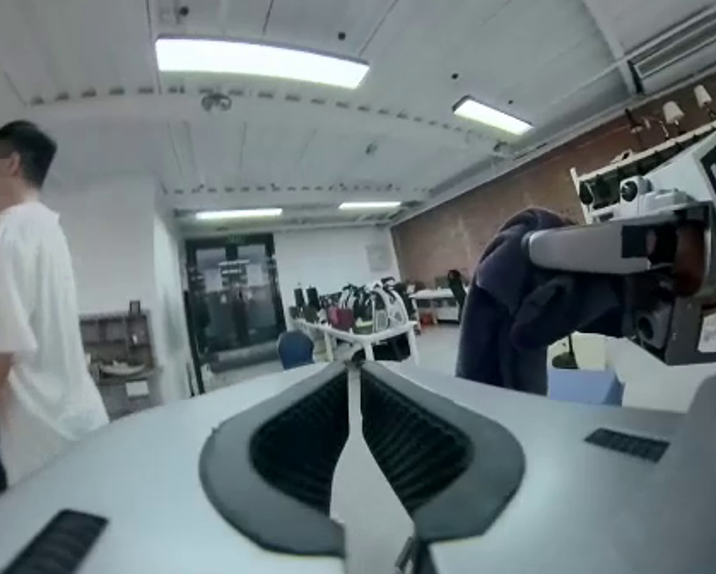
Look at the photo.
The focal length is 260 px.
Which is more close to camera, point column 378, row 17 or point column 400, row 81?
point column 378, row 17
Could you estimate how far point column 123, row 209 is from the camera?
2.13 m
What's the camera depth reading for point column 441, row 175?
4.35 m
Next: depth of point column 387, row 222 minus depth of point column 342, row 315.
2.82 m
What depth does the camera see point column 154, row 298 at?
2.30 m
